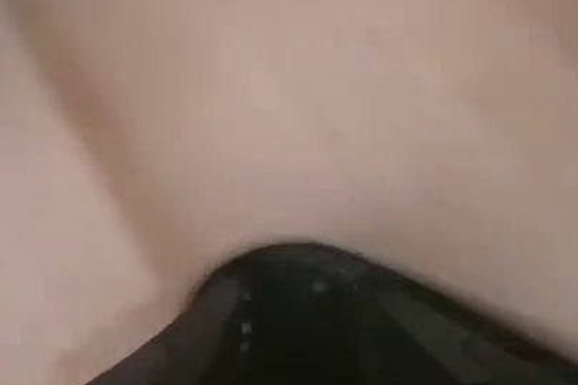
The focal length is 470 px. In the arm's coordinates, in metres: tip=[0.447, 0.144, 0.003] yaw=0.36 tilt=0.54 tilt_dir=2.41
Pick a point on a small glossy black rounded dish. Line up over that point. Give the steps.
Small glossy black rounded dish: at (299, 344)
Where the gripper would land: (305, 294)
Error right in the picture ≈ -0.001 m
Error up in the picture ≈ -0.012 m
Picture right, in the arm's axes = (cos(yaw), sin(yaw)) = (cos(0.36), sin(0.36)) = (0.936, 0.352)
Picture up, in the arm's axes = (-sin(yaw), cos(yaw)) = (-0.352, 0.936)
Move = error right × picture right + error up × picture up = -0.001 × (0.936, 0.352) + (-0.012) × (-0.352, 0.936) = (0.003, -0.012) m
Target = tip + move = (0.447, 0.144) + (0.003, -0.012) = (0.450, 0.132) m
Distance to move = √(0.003² + (-0.012)²) = 0.012 m
Lined up before the move (within 0.02 m)? 0.012 < 0.02, so yes
